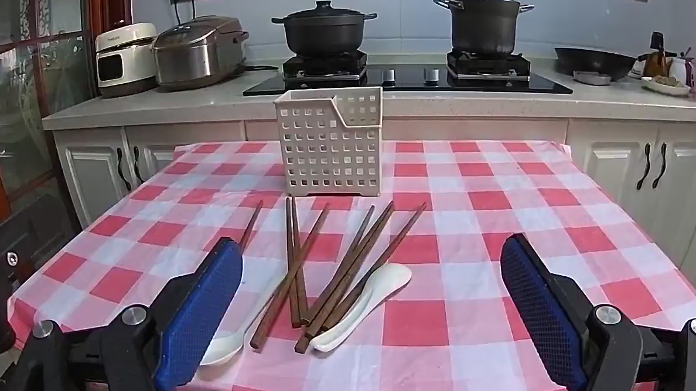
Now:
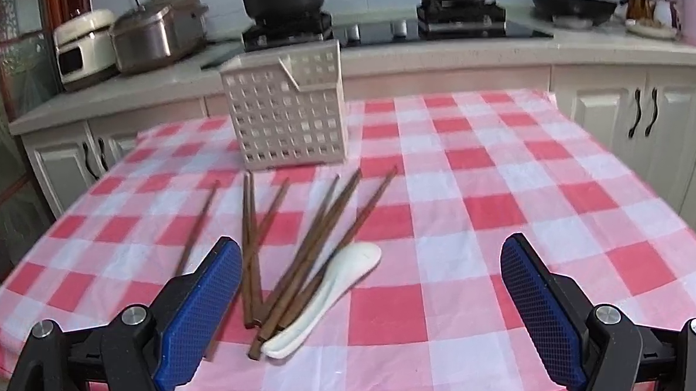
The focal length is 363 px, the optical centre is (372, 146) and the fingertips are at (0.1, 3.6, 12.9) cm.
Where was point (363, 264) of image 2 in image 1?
[396, 282]
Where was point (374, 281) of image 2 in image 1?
[405, 296]
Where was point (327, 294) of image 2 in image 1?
[365, 303]
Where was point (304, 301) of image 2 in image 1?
[346, 307]
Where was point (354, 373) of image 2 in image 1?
[387, 367]
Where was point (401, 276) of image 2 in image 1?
[428, 293]
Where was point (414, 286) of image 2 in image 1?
[439, 302]
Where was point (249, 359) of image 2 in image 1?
[296, 352]
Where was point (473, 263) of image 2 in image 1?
[489, 286]
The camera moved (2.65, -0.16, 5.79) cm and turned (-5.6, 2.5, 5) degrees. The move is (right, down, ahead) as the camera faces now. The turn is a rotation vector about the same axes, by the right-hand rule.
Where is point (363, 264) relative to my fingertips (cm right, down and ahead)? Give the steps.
Same point in image 1: (396, 282)
Lens distortion: too large to triangulate
Estimated depth ≈ 29.0 cm
Right of the camera ≈ -0.8 cm
Down from the camera ≈ 9.8 cm
From the fingertips = (right, down, depth) - fingertips = (-0.8, 9.8, 29.0) - (0.1, 3.6, 12.9) = (-0.9, 6.2, 16.1) cm
If I closed now, would that point be between the fingertips? no
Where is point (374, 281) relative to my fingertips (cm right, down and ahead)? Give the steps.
Same point in image 1: (405, 296)
Lens distortion: too large to triangulate
Estimated depth ≈ 28.1 cm
Right of the camera ≈ 0.2 cm
Down from the camera ≈ 11.0 cm
From the fingertips = (right, down, depth) - fingertips = (0.2, 11.0, 28.1) - (0.1, 3.6, 12.9) = (0.1, 7.4, 15.2) cm
If I closed now, would that point be between the fingertips? no
